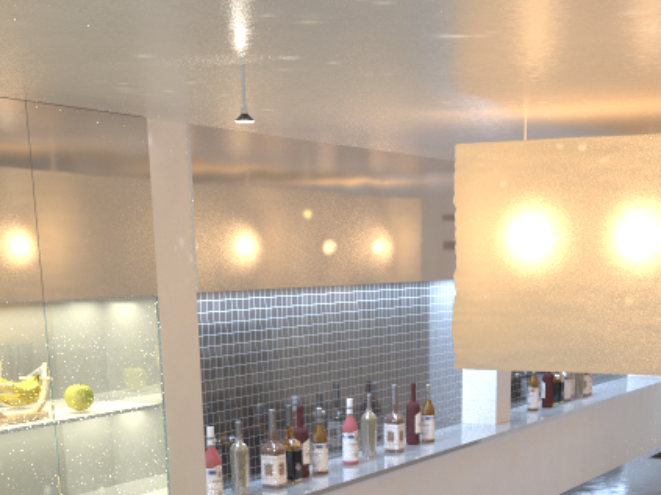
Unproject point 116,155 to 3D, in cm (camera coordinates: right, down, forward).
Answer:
(-41, -16, 269)

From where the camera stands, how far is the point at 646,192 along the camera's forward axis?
247 centimetres

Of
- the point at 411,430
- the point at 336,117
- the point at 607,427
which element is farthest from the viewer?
the point at 607,427

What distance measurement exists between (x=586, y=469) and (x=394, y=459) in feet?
5.29

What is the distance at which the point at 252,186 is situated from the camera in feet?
10.2

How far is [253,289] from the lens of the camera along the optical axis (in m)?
3.34

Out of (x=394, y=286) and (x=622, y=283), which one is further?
(x=394, y=286)

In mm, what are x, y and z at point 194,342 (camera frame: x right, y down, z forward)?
(-295, 204, 2898)

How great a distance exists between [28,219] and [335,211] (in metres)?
1.13

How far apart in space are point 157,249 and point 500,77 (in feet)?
2.94

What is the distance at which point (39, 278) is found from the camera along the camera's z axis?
2.47 m

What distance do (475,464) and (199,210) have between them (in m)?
1.51

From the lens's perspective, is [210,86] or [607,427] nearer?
[210,86]

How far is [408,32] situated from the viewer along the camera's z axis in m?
1.77

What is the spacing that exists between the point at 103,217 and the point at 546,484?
2462 millimetres

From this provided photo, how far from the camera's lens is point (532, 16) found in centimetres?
167

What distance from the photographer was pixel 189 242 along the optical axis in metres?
2.90

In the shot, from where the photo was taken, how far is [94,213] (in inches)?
103

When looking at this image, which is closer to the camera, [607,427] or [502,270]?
[502,270]

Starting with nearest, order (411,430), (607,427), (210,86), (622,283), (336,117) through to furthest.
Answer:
(210,86), (622,283), (336,117), (411,430), (607,427)

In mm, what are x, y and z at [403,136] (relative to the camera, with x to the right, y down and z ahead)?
(173, -235, 3255)

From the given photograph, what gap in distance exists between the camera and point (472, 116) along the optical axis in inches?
110

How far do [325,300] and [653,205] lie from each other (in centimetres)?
135
